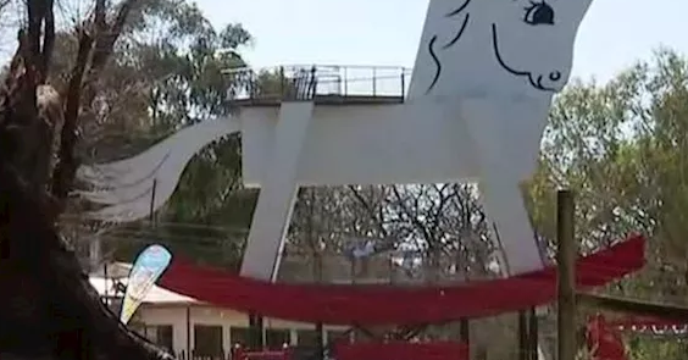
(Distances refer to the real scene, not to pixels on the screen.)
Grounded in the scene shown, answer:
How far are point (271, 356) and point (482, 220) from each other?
1142 inches

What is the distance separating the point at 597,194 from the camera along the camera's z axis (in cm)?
5329

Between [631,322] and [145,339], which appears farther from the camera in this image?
[631,322]

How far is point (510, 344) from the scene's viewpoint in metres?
38.8

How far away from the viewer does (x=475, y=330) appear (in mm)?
41954

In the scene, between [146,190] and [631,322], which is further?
[146,190]

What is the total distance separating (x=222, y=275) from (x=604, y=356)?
15.7 metres

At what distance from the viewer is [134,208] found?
32285 mm

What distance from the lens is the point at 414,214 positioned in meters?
52.6

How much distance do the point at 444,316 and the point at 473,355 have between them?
2.51 m

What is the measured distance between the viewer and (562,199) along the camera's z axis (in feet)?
25.8

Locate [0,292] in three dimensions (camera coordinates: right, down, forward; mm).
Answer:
(-1033, 338, 5253)

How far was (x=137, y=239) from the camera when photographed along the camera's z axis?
150 feet

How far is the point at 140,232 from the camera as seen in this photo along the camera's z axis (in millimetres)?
45859

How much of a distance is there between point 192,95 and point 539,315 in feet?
85.3

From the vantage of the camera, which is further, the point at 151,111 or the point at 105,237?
the point at 151,111

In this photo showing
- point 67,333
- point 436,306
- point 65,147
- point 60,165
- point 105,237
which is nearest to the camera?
point 67,333

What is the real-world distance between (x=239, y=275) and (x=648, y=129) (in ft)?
85.6

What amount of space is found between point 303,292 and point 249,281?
3.05ft

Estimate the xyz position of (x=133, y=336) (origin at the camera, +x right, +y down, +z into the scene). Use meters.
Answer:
(-0.64, 0.47, 5.26)

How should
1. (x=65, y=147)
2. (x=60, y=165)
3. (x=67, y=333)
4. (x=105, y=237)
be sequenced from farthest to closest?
(x=105, y=237) > (x=65, y=147) > (x=60, y=165) > (x=67, y=333)

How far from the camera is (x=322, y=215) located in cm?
5351

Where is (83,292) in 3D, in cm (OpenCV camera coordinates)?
(-79, 34, 527)
